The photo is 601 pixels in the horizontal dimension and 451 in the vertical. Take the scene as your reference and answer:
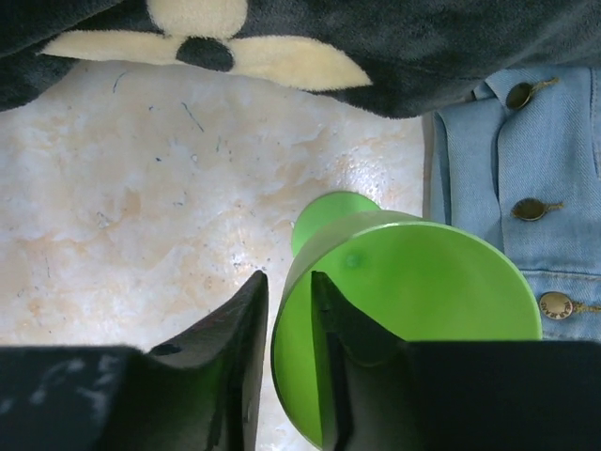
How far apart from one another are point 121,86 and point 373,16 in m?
0.182

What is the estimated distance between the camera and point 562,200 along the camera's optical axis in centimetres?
22.7

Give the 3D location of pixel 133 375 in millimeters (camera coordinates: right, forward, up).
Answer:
(-16, 36, -14)

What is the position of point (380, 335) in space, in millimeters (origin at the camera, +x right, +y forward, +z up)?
(18, 83, -24)

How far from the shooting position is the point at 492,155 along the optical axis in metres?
0.237

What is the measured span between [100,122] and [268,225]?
138 mm

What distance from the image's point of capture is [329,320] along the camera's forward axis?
97 mm

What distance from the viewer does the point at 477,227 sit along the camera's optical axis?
0.810ft

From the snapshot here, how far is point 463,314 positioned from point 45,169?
284 millimetres

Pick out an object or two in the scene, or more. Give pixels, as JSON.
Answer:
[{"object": "glass", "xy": [413, 272]}]

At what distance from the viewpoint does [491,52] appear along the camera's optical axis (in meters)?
0.174

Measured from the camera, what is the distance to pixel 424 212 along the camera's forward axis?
0.271 meters

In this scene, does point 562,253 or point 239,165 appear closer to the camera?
point 562,253

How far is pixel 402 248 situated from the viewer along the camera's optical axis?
0.184 meters

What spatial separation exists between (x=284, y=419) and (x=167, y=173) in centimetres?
21.6

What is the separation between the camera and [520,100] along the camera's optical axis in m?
0.227

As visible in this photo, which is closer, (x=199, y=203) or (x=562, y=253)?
(x=562, y=253)
